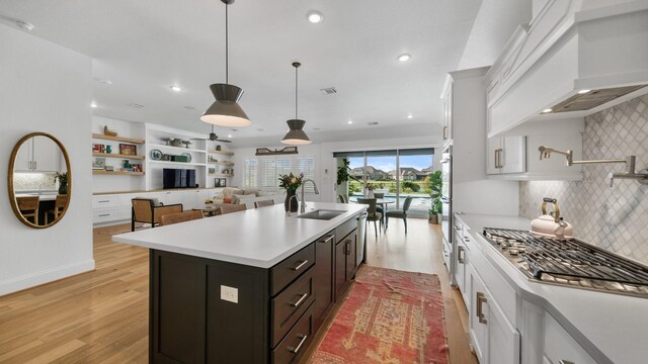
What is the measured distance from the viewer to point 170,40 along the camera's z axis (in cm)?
260

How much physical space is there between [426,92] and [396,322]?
3.60 m

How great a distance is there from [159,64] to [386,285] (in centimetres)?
408

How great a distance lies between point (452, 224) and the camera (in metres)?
2.79

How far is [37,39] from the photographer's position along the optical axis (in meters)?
2.61

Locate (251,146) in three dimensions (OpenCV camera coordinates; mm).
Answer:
(-2995, -1487, 9695)

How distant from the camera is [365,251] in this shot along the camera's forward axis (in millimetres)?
3574

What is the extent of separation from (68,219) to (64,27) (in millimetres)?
2183

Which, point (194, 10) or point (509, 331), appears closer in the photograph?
point (509, 331)

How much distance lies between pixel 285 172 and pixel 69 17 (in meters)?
7.27

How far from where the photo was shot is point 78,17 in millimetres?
2266

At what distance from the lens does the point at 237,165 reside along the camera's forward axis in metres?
10.1

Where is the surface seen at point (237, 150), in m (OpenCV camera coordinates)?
(-3.73, -1.38, 10.11)

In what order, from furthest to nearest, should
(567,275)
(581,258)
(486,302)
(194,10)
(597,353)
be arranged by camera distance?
1. (194,10)
2. (486,302)
3. (581,258)
4. (567,275)
5. (597,353)

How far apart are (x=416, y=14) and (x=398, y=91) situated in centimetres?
196

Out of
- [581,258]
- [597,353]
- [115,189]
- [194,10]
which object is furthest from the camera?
[115,189]

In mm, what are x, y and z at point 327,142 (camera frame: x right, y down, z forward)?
(126, -1425, 8352)

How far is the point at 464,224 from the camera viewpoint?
212 cm

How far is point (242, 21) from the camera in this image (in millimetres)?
2234

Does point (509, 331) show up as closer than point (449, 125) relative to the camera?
Yes

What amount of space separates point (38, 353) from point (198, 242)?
60.5 inches

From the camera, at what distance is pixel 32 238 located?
2631mm

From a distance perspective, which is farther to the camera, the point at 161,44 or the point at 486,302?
the point at 161,44
